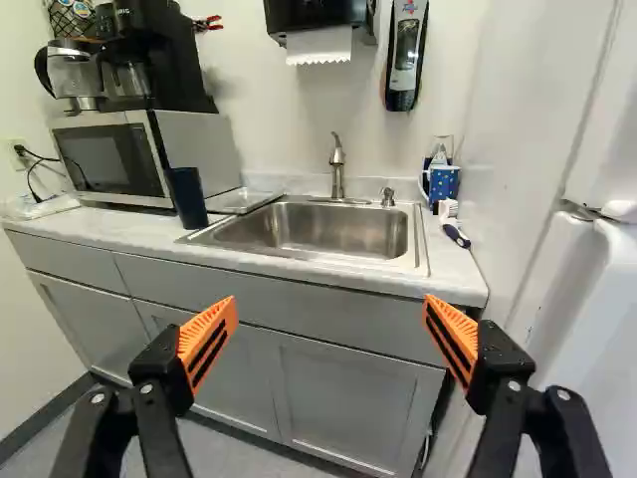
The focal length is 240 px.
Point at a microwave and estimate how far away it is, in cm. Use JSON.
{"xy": [108, 159], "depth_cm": 75.6}
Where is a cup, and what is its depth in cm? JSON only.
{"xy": [187, 201], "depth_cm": 63.8}
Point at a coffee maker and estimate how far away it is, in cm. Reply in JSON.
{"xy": [163, 60], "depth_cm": 72.1}
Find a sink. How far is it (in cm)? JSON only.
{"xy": [318, 231], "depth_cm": 93.5}
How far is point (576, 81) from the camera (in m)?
0.230
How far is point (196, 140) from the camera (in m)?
0.818
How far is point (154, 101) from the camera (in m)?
0.707
